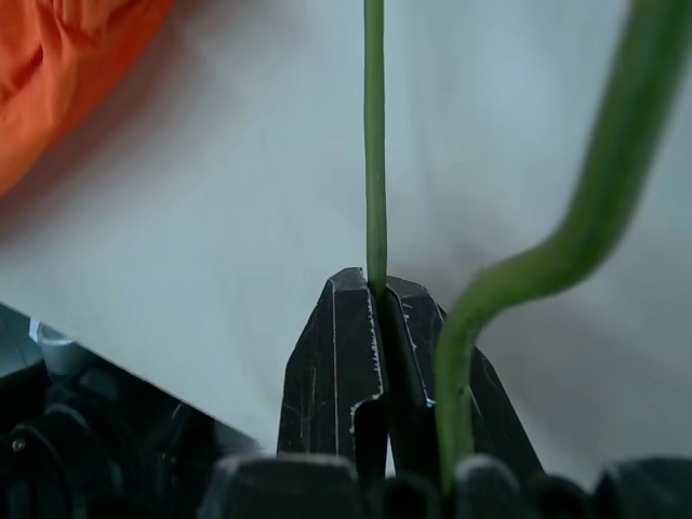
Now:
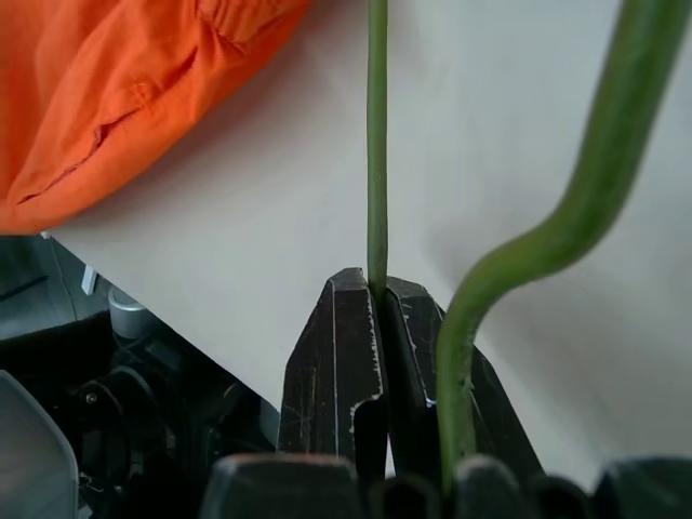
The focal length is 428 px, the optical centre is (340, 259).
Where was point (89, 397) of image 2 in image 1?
[16, 444]
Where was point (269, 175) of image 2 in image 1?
[166, 175]
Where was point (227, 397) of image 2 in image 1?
[175, 419]
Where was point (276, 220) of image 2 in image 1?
[179, 222]
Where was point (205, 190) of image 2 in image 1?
[104, 200]
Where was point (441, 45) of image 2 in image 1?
[317, 17]
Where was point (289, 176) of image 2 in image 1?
[186, 174]
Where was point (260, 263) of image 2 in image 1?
[170, 270]
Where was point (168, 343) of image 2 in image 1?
[104, 372]
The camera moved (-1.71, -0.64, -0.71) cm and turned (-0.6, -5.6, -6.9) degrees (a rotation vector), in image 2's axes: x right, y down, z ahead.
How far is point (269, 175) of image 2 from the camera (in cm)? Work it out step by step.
In image 1: (166, 175)
Lens distortion: small
With the camera's turn undone = (166, 175) rotated by (0.6, 5.6, 6.9) degrees = (224, 156)
Disparity in x = 224 - 269 = -45 px
Pixels from centre = 224 - 340 = -116 px
Depth = (focal length × move right - pixels from centre × move ahead) / disparity = (428 × (-1.71) - (-116) × (-0.71)) / (-45) = (-731.88 - 82.36) / (-45) = -814.24 / (-45) = 18.1 cm
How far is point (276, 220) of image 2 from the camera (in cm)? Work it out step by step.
In image 1: (179, 222)
Lens distortion: small
With the camera's turn undone = (179, 222) rotated by (0.6, 5.6, 6.9) degrees = (231, 203)
Disparity in x = 231 - 276 = -45 px
Pixels from centre = 231 - 340 = -109 px
Depth = (focal length × move right - pixels from centre × move ahead) / disparity = (428 × (-1.71) - (-109) × (-0.71)) / (-45) = (-731.88 - 77.39) / (-45) = -809.27 / (-45) = 18.0 cm
